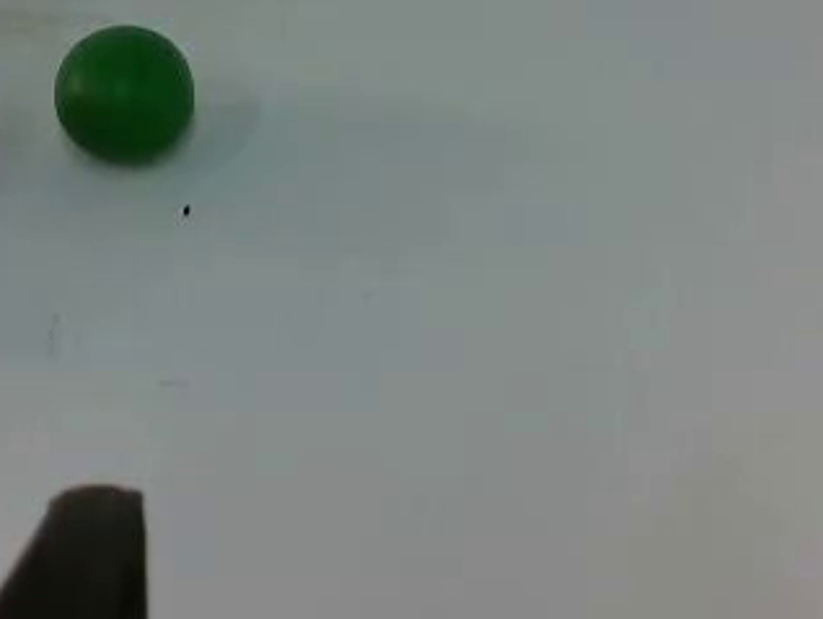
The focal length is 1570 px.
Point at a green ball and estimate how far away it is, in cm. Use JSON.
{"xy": [125, 81], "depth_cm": 48.9}
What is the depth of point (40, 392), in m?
0.46
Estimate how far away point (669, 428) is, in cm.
44.1
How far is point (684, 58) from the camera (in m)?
0.53
